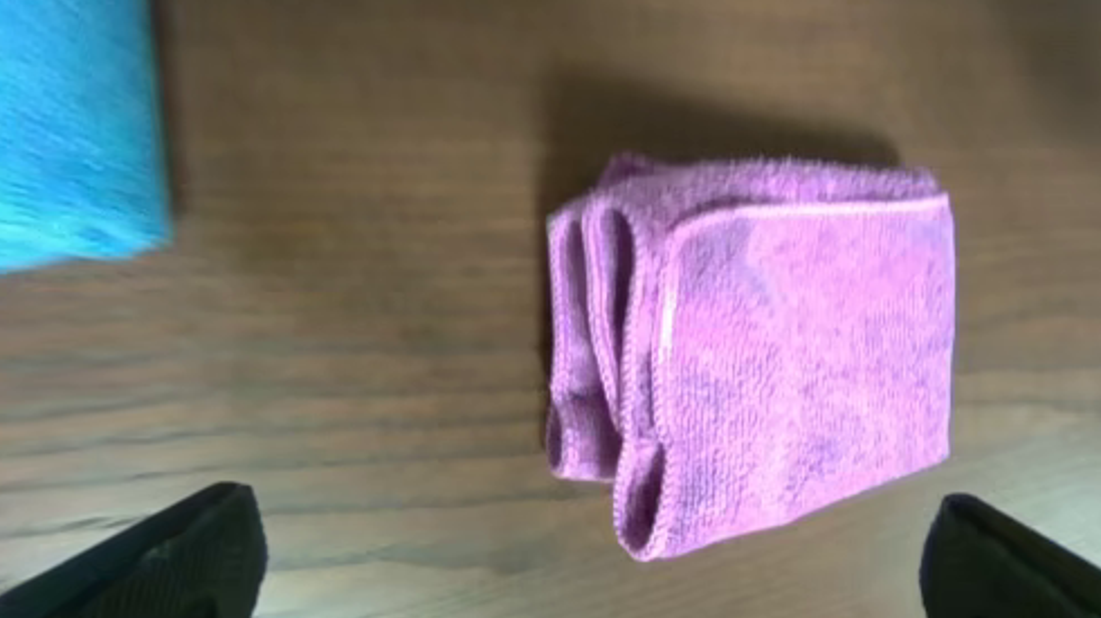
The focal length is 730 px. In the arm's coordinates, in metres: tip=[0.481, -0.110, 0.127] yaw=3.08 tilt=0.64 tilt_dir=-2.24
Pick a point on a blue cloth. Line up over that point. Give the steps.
Blue cloth: at (14, 185)
Spot straight below the gripper: (407, 401)
Offset right in the picture ≈ -0.091 m
Offset up in the picture ≈ 0.053 m
Picture right, in the arm's axes = (cos(yaw), sin(yaw)) = (cos(3.08), sin(3.08)) = (-0.998, 0.062)
Picture up, in the arm's axes = (-sin(yaw), cos(yaw)) = (-0.062, -0.998)
Move = offset right · picture right + offset up · picture up = -0.091 · (-0.998, 0.062) + 0.053 · (-0.062, -0.998) = (0.088, -0.059) m
Target = tip + move = (0.481, -0.110) + (0.088, -0.059) = (0.569, -0.169) m
Distance to move = √(0.088² + (-0.059)²) = 0.106 m
Already lined up (within 0.02 m)? 0.106 ≥ 0.02, so no
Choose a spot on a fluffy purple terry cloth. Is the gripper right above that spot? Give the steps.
Fluffy purple terry cloth: at (753, 275)
Spot straight below the gripper: (407, 401)
Offset right in the picture ≈ 0.093 m
Offset up in the picture ≈ 0.039 m
Picture right, in the arm's axes = (cos(yaw), sin(yaw)) = (cos(3.08), sin(3.08)) = (-0.998, 0.062)
Picture up, in the arm's axes = (-sin(yaw), cos(yaw)) = (-0.062, -0.998)
Move = offset right · picture right + offset up · picture up = 0.093 · (-0.998, 0.062) + 0.039 · (-0.062, -0.998) = (-0.095, -0.033) m
Target = tip + move = (0.481, -0.110) + (-0.095, -0.033) = (0.386, -0.143) m
Distance to move = √((-0.095)² + (-0.033)²) = 0.101 m
Lined up (within 0.02 m)? 0.101 ≥ 0.02, so no
